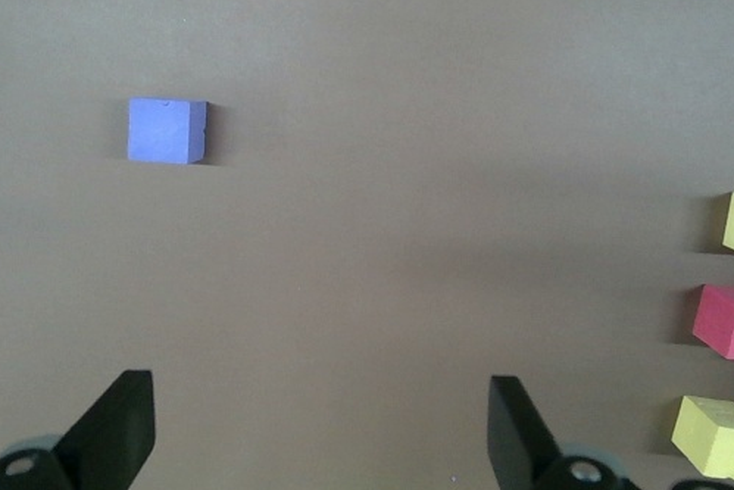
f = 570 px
State the lateral offset of the purple cube at <165, 128> with respect to the gripper tips. -> Left 17.2 cm
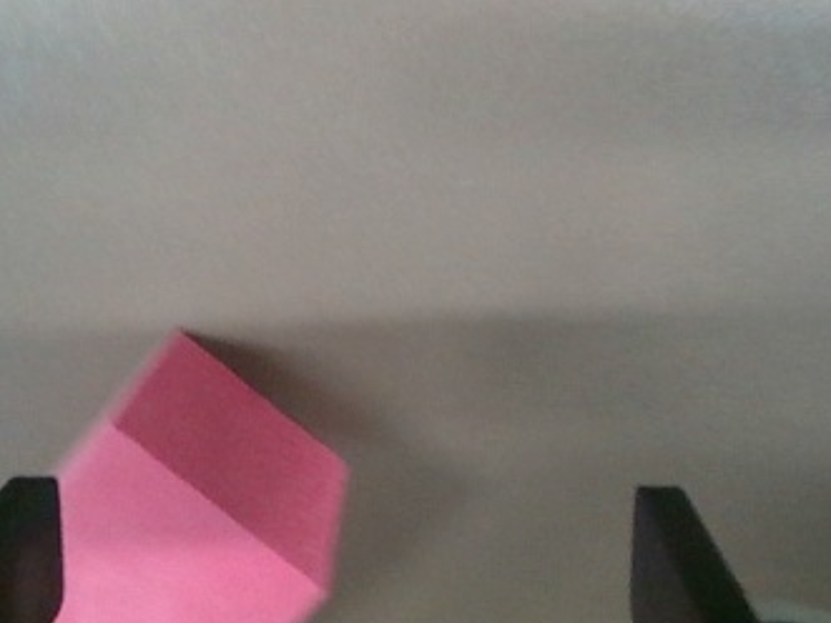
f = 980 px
State the lateral offset of the pink block with respect to the gripper tips. -> Left 3.3 cm
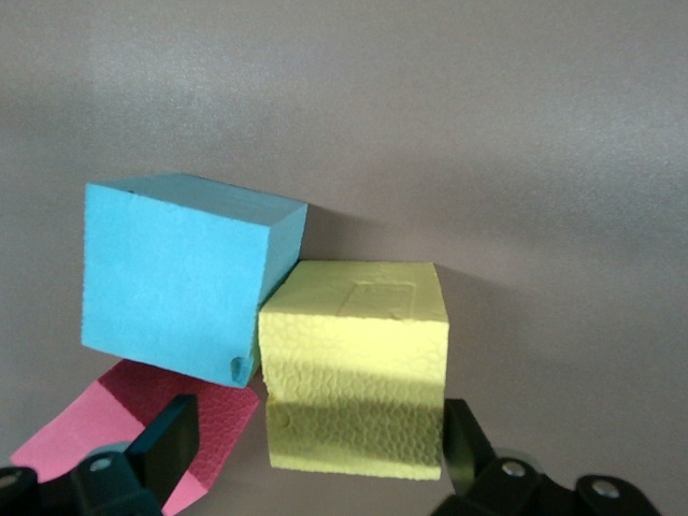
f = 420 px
State the lateral offset of the yellow foam cube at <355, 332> with respect to the gripper tips. -> Right 1.3 cm
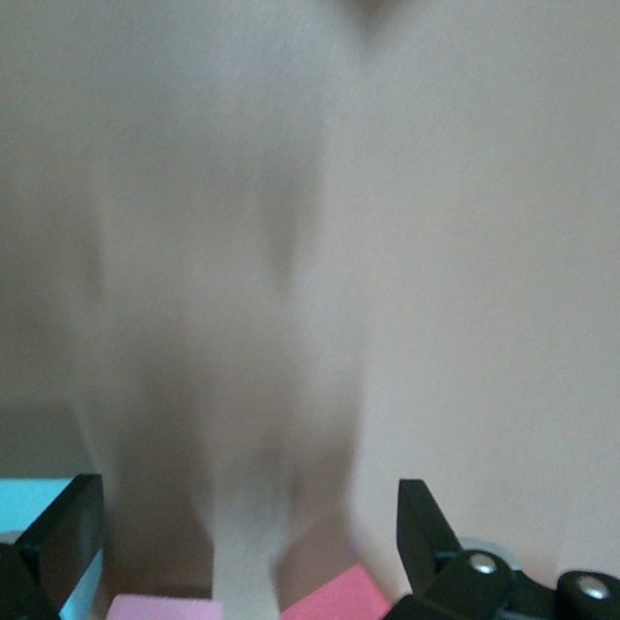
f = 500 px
State the lateral offset of the pink block at <349, 597> with respect to the gripper tips. -> Right 4.9 cm
